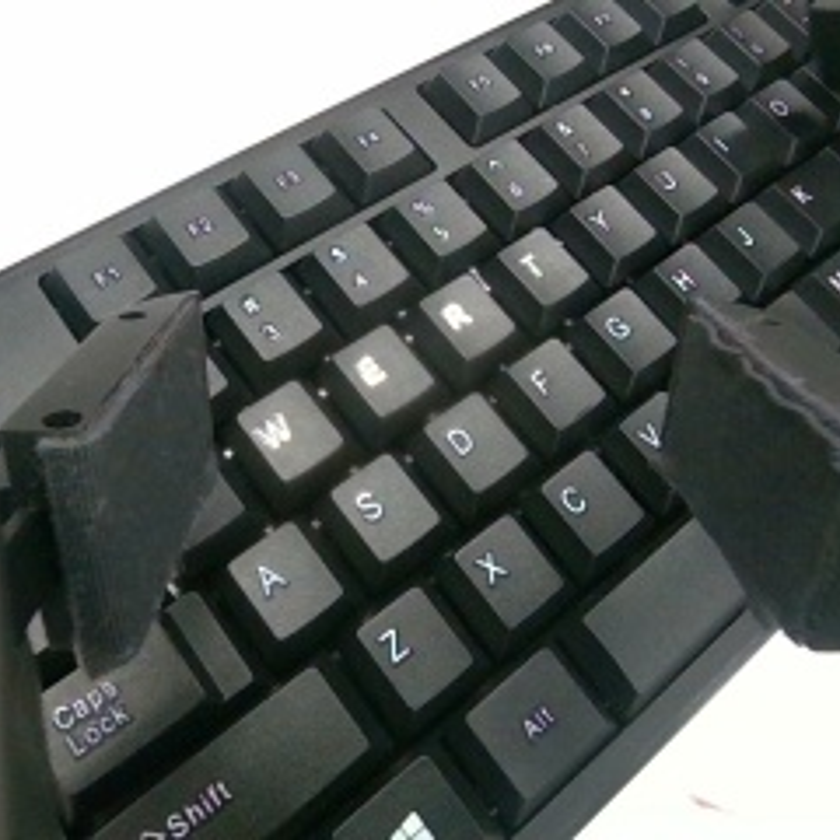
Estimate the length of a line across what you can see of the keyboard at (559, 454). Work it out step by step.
True span ≈ 13.0 cm
Endpoints: (378, 89), (689, 716)
Span in pixels = √((689 − 378)² + (716 − 89)²) = 700 px
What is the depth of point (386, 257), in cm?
13.7
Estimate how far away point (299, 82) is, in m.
0.18
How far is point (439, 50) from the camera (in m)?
0.19
